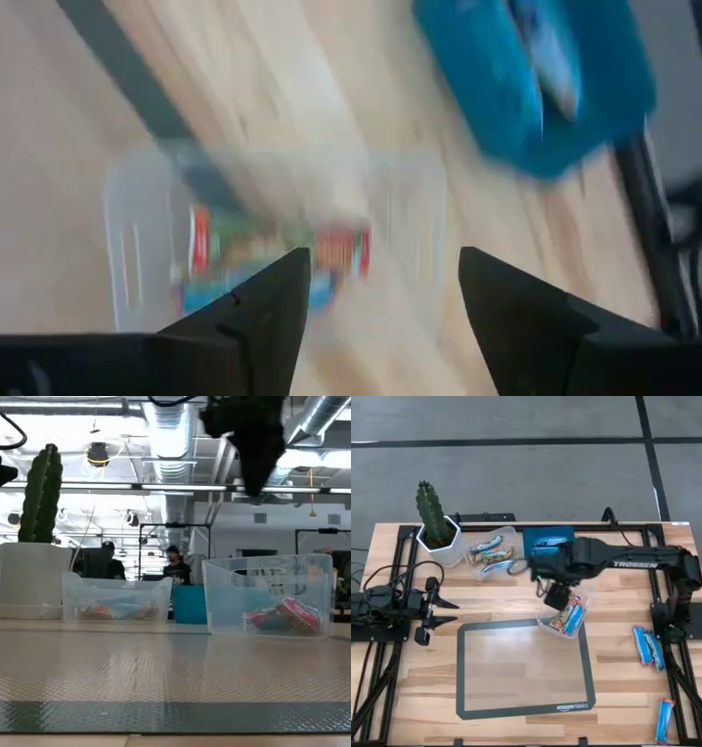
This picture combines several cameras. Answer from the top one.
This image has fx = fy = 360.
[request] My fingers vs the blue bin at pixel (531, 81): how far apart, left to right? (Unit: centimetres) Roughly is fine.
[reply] Right 13 centimetres.
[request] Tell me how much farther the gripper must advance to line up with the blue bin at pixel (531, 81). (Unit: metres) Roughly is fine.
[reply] 0.20 metres.
